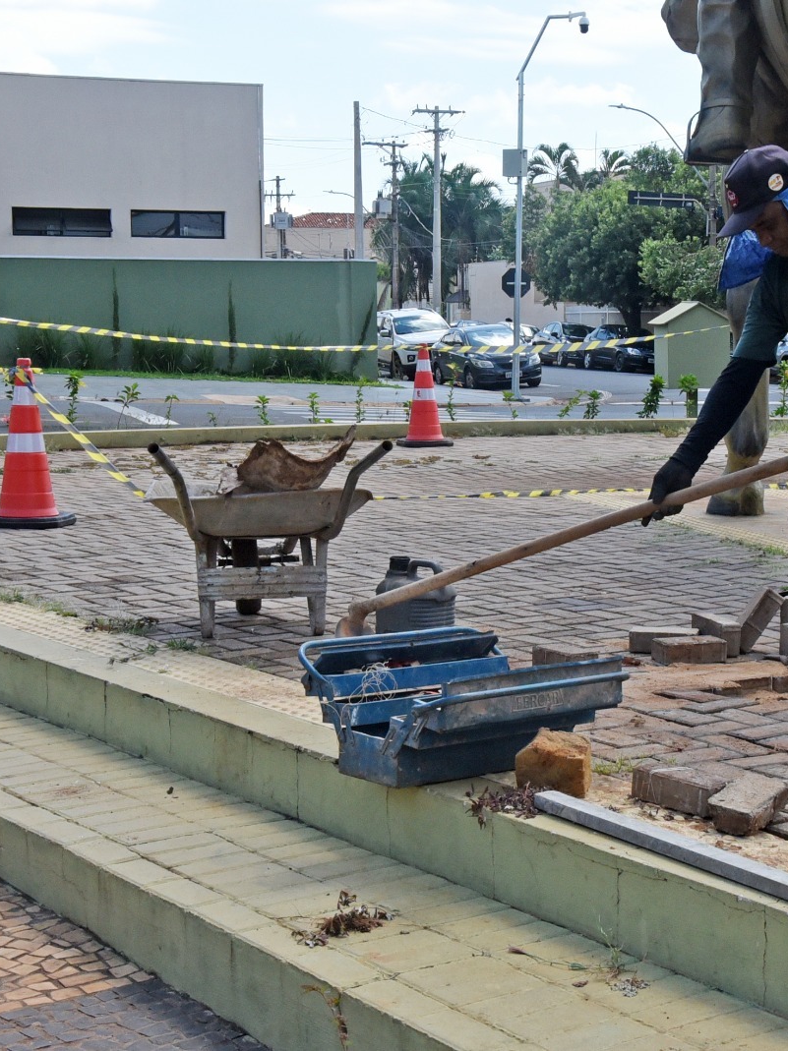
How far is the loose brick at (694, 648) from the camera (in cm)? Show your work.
Edges: (651, 651), (727, 648)
Actual size ≈ 28.6 cm
Size in pixels = √((727 - 651)² + (651 - 648)²) = 76 px
Focal length ≈ 1680 px
Distance from the camera = focal length · actual size / size in pixels = 1680 · 28.6 / 76 = 632.2 cm
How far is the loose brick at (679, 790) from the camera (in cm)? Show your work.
Edges: (634, 768), (719, 791)
Actual size ≈ 22.4 cm
Size in pixels = √((719 - 634)² + (791 - 768)²) = 88 px
Distance from the camera = focal length · actual size / size in pixels = 1680 · 22.4 / 88 = 427.6 cm
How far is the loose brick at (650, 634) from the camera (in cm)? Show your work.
Edges: (628, 635), (694, 634)
Actual size ≈ 25.9 cm
Size in pixels = √((694 - 628)² + (635 - 634)²) = 66 px
Distance from the camera = focal length · actual size / size in pixels = 1680 · 25.9 / 66 = 659.3 cm
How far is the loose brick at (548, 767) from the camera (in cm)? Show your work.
Edges: (515, 761), (591, 761)
Actual size ≈ 19.9 cm
Size in pixels = 591 - 515 = 76 px
Distance from the camera = focal length · actual size / size in pixels = 1680 · 19.9 / 76 = 439.9 cm
